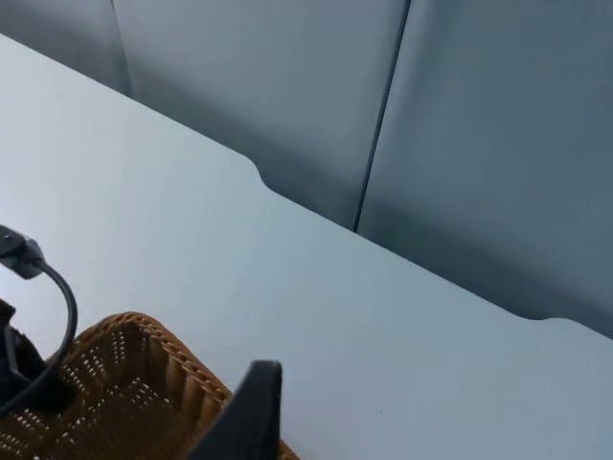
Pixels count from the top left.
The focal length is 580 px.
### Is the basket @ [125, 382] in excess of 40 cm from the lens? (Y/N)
Y

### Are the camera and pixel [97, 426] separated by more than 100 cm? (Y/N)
N

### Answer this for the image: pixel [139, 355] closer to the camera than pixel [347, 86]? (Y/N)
Y

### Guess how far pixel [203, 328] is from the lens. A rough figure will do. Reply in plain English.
The distance between the lens and pixel [203, 328] is 61 cm.

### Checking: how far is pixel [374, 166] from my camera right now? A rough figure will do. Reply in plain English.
The image puts pixel [374, 166] at a depth of 69 cm.

